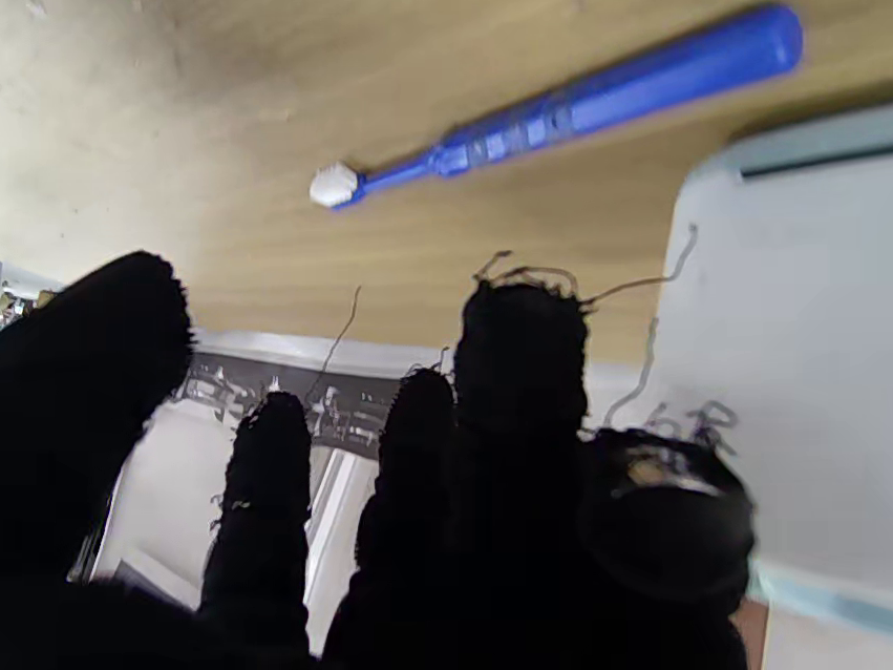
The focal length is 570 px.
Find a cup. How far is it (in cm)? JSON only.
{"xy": [864, 356], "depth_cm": 12.1}
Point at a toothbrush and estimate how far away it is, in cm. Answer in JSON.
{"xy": [559, 108], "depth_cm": 16.1}
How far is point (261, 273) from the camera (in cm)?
49.1
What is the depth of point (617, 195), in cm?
21.8
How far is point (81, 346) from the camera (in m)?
0.067
